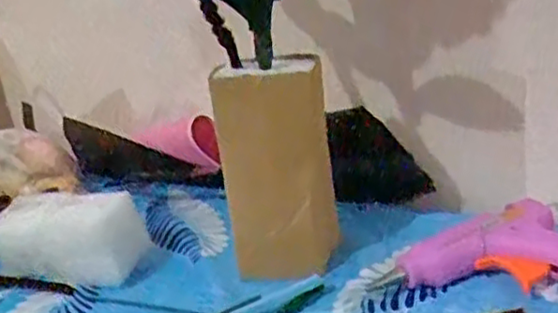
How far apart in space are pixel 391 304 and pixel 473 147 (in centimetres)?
16.8

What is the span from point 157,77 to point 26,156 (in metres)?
0.135

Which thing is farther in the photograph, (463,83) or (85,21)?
(85,21)

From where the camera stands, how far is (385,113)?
21.13 inches

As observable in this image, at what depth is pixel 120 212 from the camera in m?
0.482

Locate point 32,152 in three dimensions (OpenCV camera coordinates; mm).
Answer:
(-209, -4, 611)

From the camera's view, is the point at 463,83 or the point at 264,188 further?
the point at 463,83

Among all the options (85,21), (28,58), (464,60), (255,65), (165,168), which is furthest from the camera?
(28,58)

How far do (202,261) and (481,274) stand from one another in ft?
0.607

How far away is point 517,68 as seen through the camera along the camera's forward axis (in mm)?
477

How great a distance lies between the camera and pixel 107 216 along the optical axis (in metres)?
0.476

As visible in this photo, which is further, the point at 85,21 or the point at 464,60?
the point at 85,21

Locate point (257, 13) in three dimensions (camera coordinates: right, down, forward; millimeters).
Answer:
(-13, -85, 418)

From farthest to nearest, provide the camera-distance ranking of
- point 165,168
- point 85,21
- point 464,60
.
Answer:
1. point 85,21
2. point 165,168
3. point 464,60

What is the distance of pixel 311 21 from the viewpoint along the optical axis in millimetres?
553

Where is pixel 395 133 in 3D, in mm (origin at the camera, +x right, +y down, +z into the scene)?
(89, -18, 540)

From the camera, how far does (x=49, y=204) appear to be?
49.2 centimetres

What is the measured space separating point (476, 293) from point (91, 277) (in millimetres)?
246

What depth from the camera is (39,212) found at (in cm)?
48.9

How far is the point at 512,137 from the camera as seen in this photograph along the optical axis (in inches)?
19.92

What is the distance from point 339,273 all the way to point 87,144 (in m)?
0.294

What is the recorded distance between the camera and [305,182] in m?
0.436

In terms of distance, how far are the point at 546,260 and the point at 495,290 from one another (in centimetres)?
3.3
